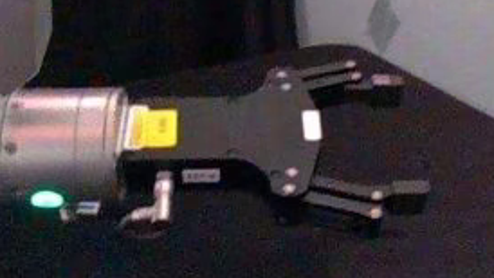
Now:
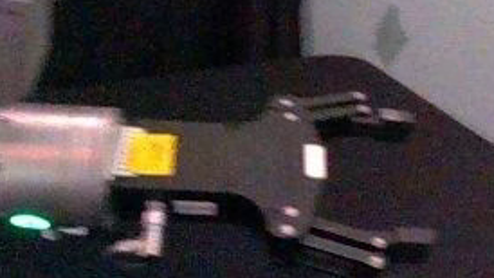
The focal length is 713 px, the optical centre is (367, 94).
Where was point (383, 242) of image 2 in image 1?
[380, 195]
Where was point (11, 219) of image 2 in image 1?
[30, 197]
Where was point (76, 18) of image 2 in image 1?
[76, 25]
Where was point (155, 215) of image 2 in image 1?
[165, 185]
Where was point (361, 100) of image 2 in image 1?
[353, 67]
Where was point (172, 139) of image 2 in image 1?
[176, 114]
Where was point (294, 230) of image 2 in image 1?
[296, 188]
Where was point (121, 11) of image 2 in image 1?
[119, 16]
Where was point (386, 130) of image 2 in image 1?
[379, 95]
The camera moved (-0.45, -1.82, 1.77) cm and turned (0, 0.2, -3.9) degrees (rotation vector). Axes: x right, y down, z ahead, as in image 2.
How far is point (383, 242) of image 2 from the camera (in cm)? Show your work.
Same point in image 1: (380, 195)
Lens distortion: small
Without the rotation = (380, 195) rotated by (0, -0.2, 3.9) degrees = (371, 196)
Parallax in y = 196 - 242 = -46 px
Pixels from centre = 196 - 94 = 102 px
Depth = (focal length * move down - pixels from centre * move ahead) / parallax = (713 * (-1.82) - 102 * 1.77) / (-46) = (-1297.66 - 180.54) / (-46) = -1478.2 / (-46) = 32.1 cm
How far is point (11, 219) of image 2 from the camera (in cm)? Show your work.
Same point in image 1: (30, 197)
Lens distortion: small
Without the rotation = (30, 197) rotated by (0, -0.2, 3.9) degrees = (21, 174)
Parallax in y = 174 - 219 = -45 px
Pixels from centre = 174 - 94 = 80 px
Depth = (focal length * move down - pixels from centre * move ahead) / parallax = (713 * (-1.82) - 80 * 1.77) / (-45) = (-1297.66 - 141.6) / (-45) = -1439.26 / (-45) = 32.0 cm
